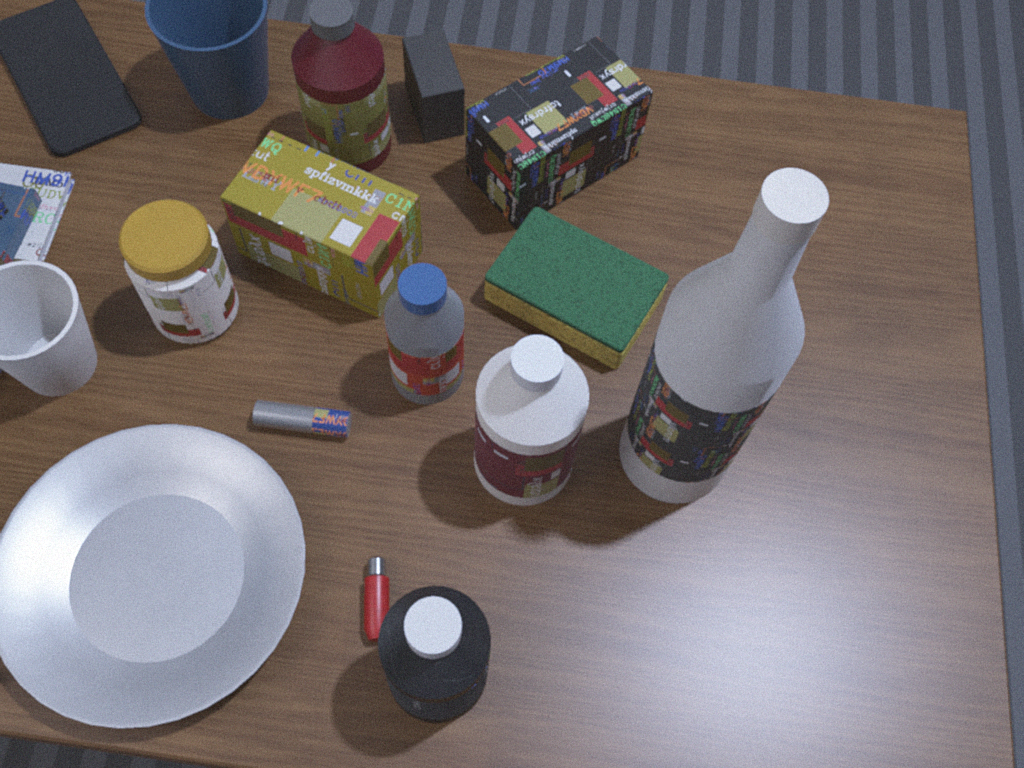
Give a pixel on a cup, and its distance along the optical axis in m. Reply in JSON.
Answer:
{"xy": [219, 69], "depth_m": 0.788}

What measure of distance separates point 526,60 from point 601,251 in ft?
0.72

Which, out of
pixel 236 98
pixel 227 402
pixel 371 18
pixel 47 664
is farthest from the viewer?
pixel 371 18

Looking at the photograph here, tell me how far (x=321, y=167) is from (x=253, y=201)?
0.177 ft

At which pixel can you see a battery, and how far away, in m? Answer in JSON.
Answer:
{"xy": [302, 418], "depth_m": 0.721}

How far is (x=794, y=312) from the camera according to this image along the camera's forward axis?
0.54 metres

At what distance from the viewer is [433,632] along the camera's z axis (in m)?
0.55

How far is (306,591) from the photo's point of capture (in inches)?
27.03

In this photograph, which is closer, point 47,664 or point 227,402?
point 47,664

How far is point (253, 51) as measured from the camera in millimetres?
793

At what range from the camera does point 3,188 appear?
784 millimetres

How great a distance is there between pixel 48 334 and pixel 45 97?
0.22 meters

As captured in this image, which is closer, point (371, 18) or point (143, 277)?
point (143, 277)

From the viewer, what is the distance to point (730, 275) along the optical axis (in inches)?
20.61

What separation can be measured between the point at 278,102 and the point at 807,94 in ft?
1.45

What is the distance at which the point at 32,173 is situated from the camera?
80.9cm

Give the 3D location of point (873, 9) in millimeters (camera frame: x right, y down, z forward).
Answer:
(626, -649, 1830)

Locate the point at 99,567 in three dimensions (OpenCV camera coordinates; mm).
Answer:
(-267, 119, 683)

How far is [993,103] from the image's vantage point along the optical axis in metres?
1.75
